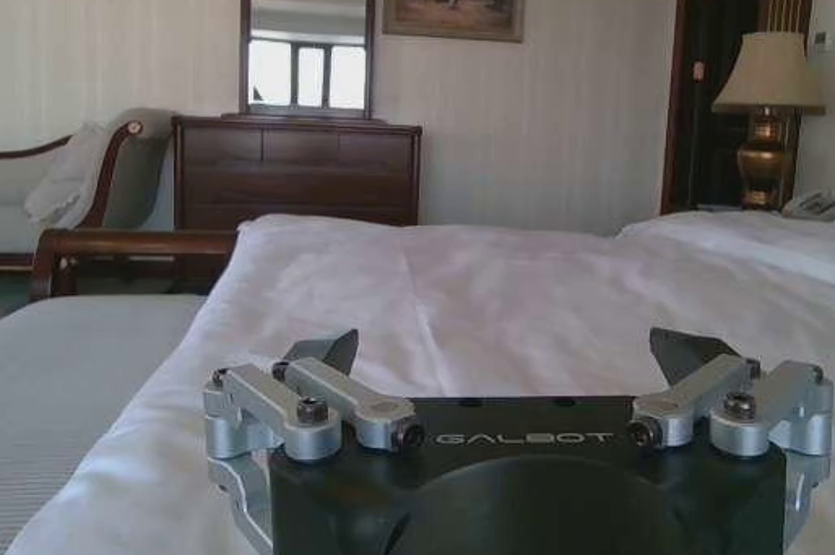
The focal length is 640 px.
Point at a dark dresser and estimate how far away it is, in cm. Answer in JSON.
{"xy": [242, 166], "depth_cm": 298.4}
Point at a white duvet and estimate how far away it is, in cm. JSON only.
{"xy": [458, 309], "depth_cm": 88.8}
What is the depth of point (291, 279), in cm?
104.6
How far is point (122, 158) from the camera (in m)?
2.677
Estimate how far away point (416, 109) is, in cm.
358.4
